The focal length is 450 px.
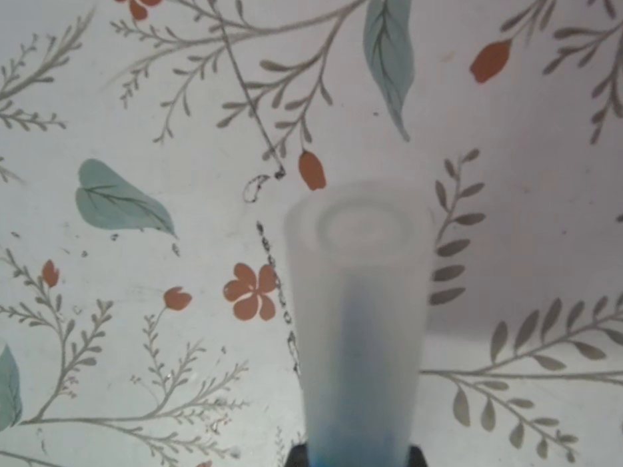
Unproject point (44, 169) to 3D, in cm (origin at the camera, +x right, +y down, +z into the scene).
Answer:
(-7.7, -1.8, 13.9)

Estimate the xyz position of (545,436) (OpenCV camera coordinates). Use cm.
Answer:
(6.3, 5.0, 11.4)

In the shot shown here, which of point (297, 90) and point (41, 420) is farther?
point (41, 420)

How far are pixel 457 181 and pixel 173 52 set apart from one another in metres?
0.081

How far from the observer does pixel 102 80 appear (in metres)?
0.129

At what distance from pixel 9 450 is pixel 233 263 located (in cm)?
10.6

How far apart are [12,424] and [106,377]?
42mm

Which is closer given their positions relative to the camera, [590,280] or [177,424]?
[590,280]

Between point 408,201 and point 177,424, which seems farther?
point 177,424

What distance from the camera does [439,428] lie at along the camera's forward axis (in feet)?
0.400

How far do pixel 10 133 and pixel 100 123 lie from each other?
30 mm

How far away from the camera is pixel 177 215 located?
131 mm

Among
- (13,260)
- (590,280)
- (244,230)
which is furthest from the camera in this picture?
(13,260)

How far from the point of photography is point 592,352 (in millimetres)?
107

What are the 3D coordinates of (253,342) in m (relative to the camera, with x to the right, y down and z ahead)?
(-0.016, 0.029, 0.132)

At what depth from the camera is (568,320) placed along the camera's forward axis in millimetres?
107

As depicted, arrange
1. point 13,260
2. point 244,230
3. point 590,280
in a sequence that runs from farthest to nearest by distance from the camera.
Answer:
point 13,260 → point 244,230 → point 590,280

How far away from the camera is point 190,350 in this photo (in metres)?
0.138

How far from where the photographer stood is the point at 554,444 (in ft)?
0.374

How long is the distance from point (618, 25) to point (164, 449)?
0.166 m

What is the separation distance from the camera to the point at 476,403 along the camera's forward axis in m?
0.118

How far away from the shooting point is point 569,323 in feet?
0.351

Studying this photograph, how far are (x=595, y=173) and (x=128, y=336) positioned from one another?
136 millimetres
